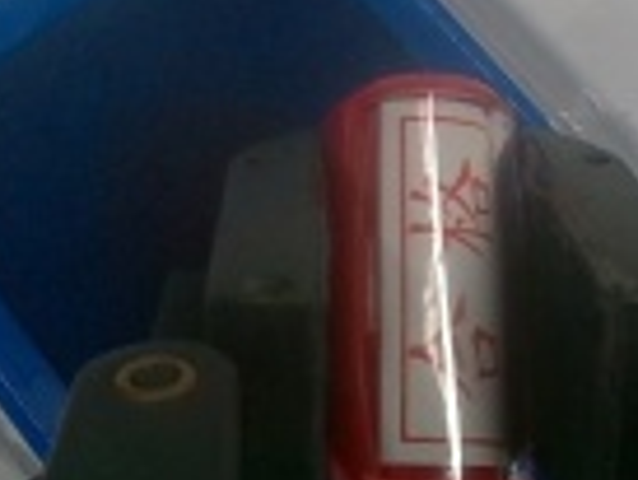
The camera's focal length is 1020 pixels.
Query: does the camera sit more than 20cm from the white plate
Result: I'd need a view that shows the white plate, and this one doesn't.
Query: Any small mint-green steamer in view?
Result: no
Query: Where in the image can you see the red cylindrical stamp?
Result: column 421, row 305
